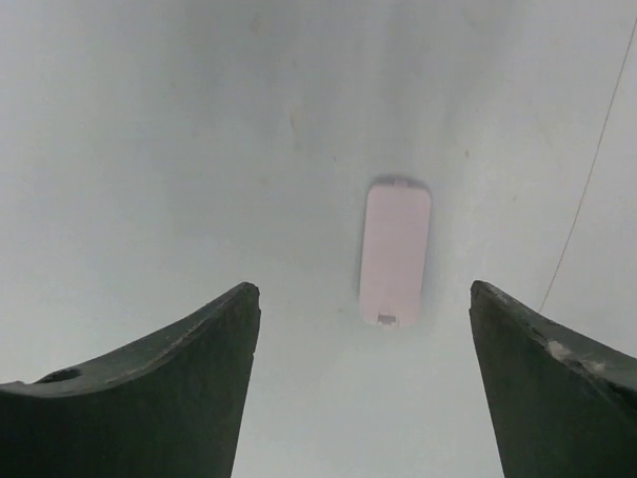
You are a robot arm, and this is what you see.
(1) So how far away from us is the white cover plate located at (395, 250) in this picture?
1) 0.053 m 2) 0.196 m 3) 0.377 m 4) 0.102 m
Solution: 2
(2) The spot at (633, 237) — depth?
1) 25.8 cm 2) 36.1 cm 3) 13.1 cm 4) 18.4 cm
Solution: 4
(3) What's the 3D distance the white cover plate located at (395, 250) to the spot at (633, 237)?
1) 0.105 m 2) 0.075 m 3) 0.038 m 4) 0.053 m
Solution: 1
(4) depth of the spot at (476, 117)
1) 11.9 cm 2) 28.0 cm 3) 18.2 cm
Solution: 3
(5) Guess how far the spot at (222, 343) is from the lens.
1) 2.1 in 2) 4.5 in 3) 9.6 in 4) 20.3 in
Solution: 2
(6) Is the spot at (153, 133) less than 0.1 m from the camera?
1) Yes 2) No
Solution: 2
